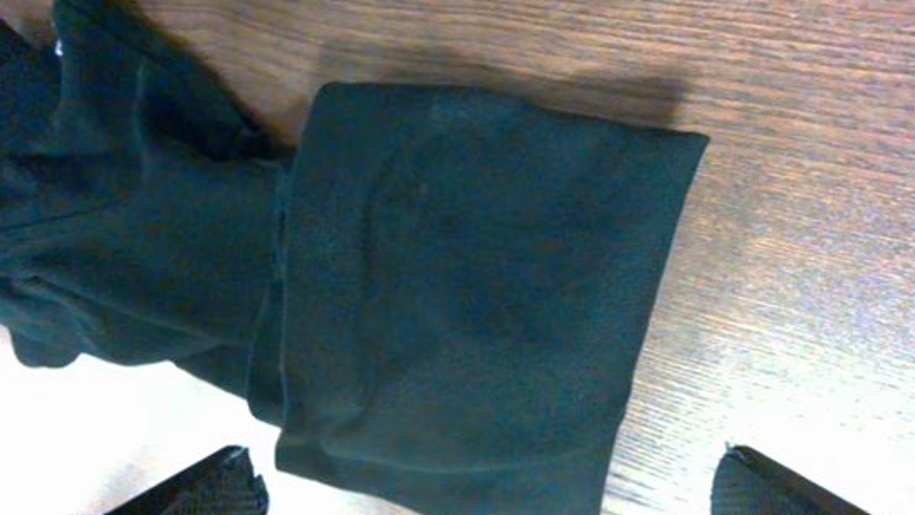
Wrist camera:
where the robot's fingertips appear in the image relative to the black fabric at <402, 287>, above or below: below
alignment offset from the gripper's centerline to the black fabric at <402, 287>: left by 1.5 inches / down by 1.2 inches
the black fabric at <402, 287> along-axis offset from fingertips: 5.5 inches
